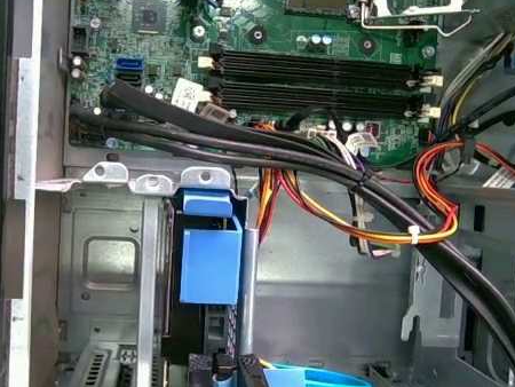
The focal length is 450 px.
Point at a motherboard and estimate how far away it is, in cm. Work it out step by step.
Location: (223, 14)
Endpoints: (72, 17), (436, 41)
Apparent span = √((436 - 72)² + (41 - 17)²) = 365 px
True span ≈ 24.3 cm
Distance from the camera = focal length × true span / apparent span = 450 × 24.3 / 365 = 30.0 cm
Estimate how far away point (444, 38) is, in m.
0.319
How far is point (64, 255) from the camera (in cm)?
30.6
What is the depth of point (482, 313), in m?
0.211
